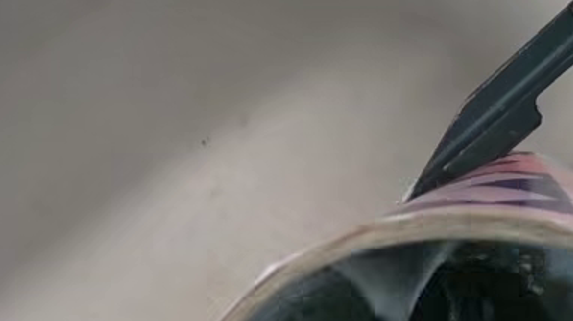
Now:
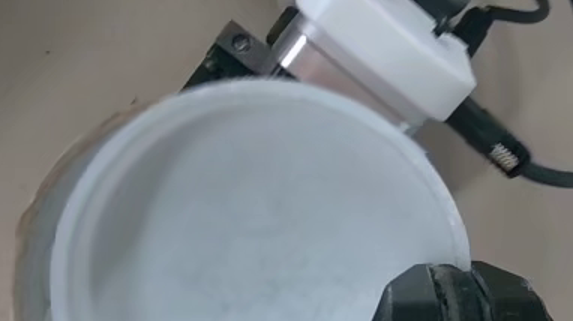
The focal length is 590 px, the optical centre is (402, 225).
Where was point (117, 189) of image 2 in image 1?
moved
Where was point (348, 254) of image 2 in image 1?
out of view
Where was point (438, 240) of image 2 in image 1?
moved
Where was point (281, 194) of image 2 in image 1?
out of view
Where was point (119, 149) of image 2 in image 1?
moved
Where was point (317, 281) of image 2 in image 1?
out of view
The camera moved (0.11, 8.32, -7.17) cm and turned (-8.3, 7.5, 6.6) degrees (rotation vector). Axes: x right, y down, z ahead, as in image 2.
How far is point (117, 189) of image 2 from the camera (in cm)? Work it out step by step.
Match in image 1: it moved, so can't triangulate
Estimated depth ≈ 8.5 cm
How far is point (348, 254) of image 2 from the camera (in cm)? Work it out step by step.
Match in image 1: out of view, so can't triangulate
Estimated depth ≈ 10.6 cm
